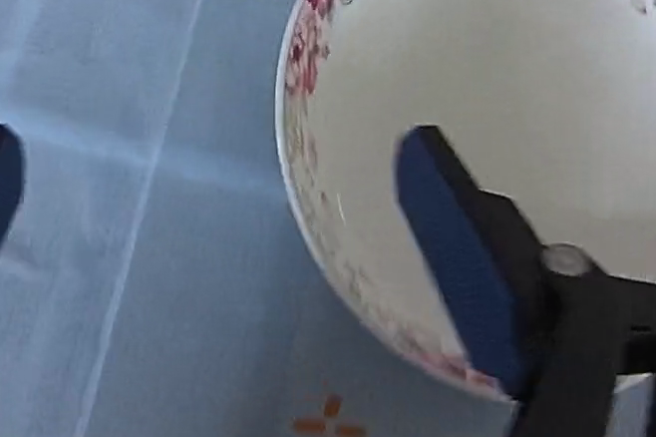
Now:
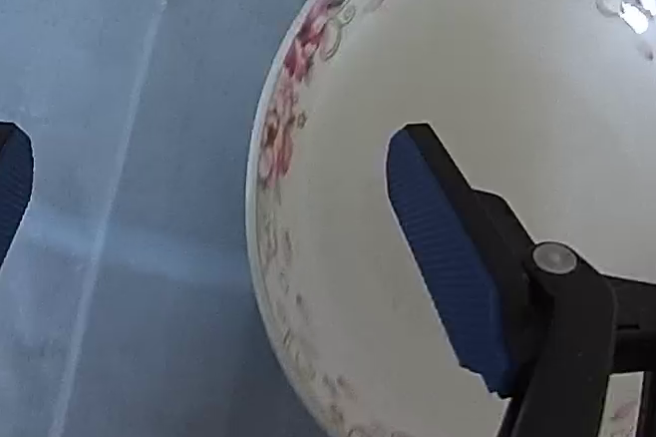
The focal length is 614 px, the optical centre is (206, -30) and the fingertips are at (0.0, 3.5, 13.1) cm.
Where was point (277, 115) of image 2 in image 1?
[303, 40]
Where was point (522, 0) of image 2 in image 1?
out of view
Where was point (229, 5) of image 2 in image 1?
out of view
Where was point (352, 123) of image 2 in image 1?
[368, 59]
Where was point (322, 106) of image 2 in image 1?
[342, 42]
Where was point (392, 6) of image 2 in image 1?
out of view
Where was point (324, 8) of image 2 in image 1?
out of view
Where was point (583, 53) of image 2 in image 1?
[580, 7]
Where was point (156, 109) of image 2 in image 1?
[203, 51]
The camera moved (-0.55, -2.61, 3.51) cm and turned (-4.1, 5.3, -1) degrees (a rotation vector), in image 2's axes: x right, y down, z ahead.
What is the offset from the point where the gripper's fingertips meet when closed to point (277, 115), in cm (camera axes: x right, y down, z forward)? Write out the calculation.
Same point in image 1: (303, 40)
Lens distortion: small
Without the rotation = (303, 40) rotated by (4.1, -5.3, 1) degrees = (244, -4)
Disparity in y = -4 - 115 = -119 px
Pixels from centre = -4 - (-30) = 26 px
Depth = (focal length · move down - pixels from centre · move ahead) / disparity = (614 · (-2.61) - 26 · 3.51) / (-119) = (-1602.54 - 91.26) / (-119) = -1693.8 / (-119) = 14.2 cm
Right of the camera = (x - centre x) · depth / focal length = (277 - 206) · 14.2 / 614 = 1.6 cm
Down from the camera = (y - centre y) · depth / focal length = (115 - (-30)) · 14.2 / 614 = 3.4 cm
From the fingertips = (right, down, depth) - fingertips = (1.6, 3.4, 14.2) - (0.0, 3.5, 13.1) = (1.6, -0.1, 1.1) cm
If I closed now, would that point be between the fingertips? maybe
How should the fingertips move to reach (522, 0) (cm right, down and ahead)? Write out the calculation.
Same point in image 1: out of view, so can't triangulate
Depth by eye ≈ 18.2 cm
Right of the camera ≈ 10.4 cm
Down from the camera ≈ 1.0 cm
From the fingertips = (right, down, depth) - fingertips = (10.4, 1.0, 18.2) - (0.0, 3.5, 13.1) = (10.4, -2.5, 5.1) cm
If I closed now, would that point be between the fingertips? no
